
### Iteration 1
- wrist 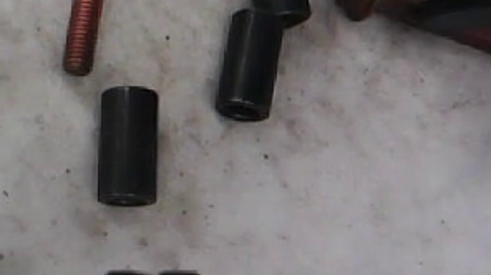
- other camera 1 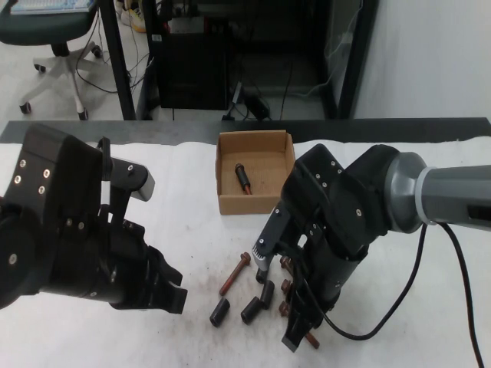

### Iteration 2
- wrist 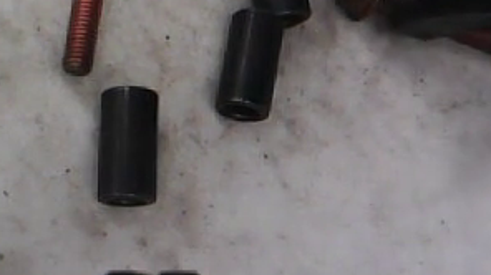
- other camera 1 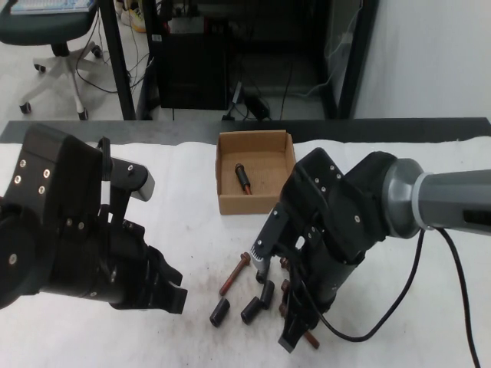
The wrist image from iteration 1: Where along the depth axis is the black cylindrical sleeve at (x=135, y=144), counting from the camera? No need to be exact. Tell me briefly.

The black cylindrical sleeve at (x=135, y=144) sits 24cm from the camera.

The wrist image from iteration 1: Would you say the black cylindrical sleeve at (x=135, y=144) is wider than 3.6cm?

No

